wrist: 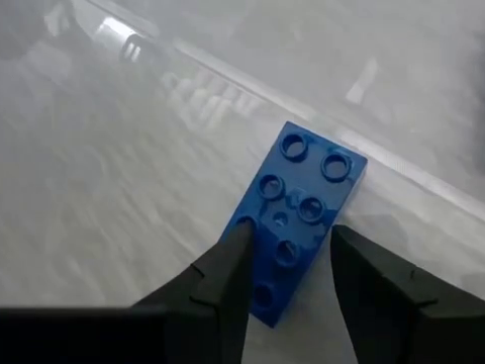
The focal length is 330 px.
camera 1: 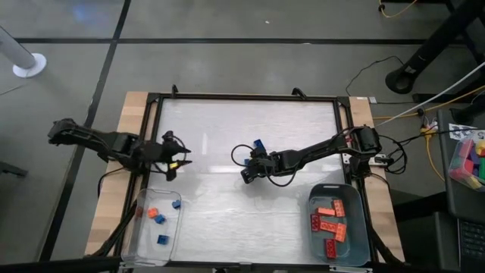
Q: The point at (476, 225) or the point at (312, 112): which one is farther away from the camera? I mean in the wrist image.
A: The point at (312, 112)
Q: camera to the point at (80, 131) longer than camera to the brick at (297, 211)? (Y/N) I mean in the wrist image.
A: Y
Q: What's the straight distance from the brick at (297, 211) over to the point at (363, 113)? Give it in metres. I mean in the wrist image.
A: Approx. 0.053 meters
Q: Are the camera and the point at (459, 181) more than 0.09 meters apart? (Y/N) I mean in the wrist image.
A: Y
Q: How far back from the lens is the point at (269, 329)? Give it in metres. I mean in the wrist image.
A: Approx. 0.126 meters
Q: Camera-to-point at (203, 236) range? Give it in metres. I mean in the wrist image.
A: Approx. 0.143 meters
